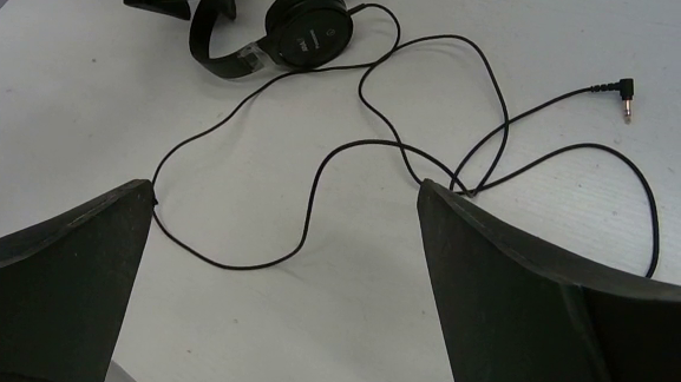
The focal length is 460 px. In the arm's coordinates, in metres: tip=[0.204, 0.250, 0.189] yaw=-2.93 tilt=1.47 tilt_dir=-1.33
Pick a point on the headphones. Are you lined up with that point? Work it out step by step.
Headphones: pixel (305, 27)
Going straight down, the gripper lands at: (386, 311)
Gap right in the image ≈ -0.033 m
Gap up in the image ≈ 0.199 m
Image right, in the arm's axes = (cos(yaw), sin(yaw)) = (cos(-2.93), sin(-2.93)) = (-0.978, -0.210)
Image up, in the arm's axes = (-sin(yaw), cos(yaw)) = (0.210, -0.978)
Move = gap right × image right + gap up × image up = -0.033 × (-0.978, -0.210) + 0.199 × (0.210, -0.978) = (0.074, -0.188) m
Goal = tip + move = (0.204, 0.250) + (0.074, -0.188) = (0.278, 0.062) m
Length of the move = √(0.074² + (-0.188)²) = 0.202 m
Lined up (within 0.02 m)? 0.202 ≥ 0.02, so no
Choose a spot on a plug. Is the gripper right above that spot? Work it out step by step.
Plug: pixel (622, 87)
Going straight down, the gripper lands at: (386, 311)
Gap right in the image ≈ 0.167 m
Gap up in the image ≈ 0.123 m
Image right, in the arm's axes = (cos(yaw), sin(yaw)) = (cos(-2.93), sin(-2.93)) = (-0.978, -0.210)
Image up, in the arm's axes = (-sin(yaw), cos(yaw)) = (0.210, -0.978)
Move = gap right × image right + gap up × image up = 0.167 × (-0.978, -0.210) + 0.123 × (0.210, -0.978) = (-0.137, -0.155) m
Goal = tip + move = (0.204, 0.250) + (-0.137, -0.155) = (0.067, 0.095) m
Length of the move = √((-0.137)² + (-0.155)²) = 0.207 m
Lined up (within 0.02 m)? 0.207 ≥ 0.02, so no
